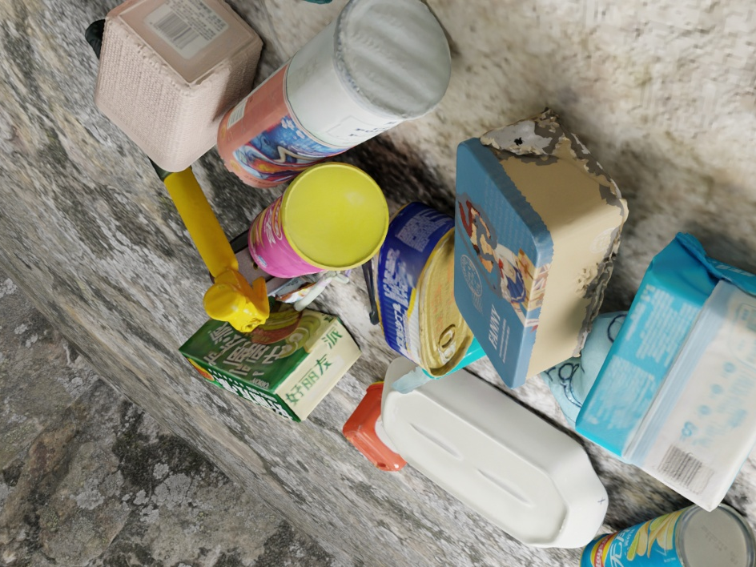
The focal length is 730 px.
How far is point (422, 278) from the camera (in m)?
0.535
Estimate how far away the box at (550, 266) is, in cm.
44.5
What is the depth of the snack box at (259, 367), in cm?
89.8
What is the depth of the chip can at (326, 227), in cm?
57.6
